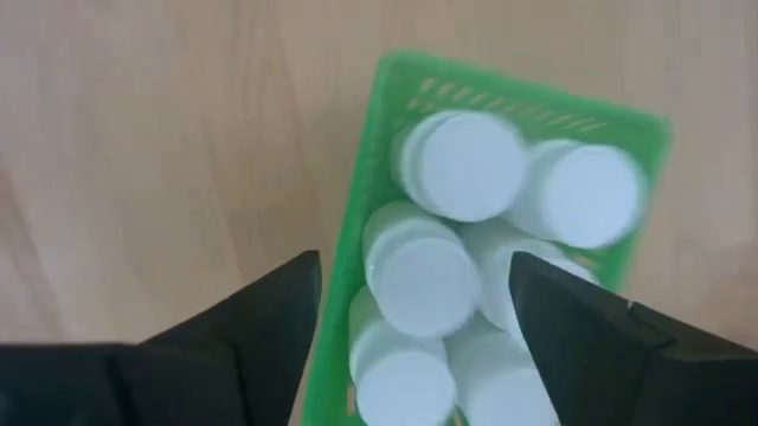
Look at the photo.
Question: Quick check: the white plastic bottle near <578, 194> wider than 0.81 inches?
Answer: yes

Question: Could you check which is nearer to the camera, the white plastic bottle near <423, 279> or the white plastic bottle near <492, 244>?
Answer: the white plastic bottle near <423, 279>

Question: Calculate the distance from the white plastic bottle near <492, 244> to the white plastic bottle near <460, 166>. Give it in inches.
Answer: 1.5 inches

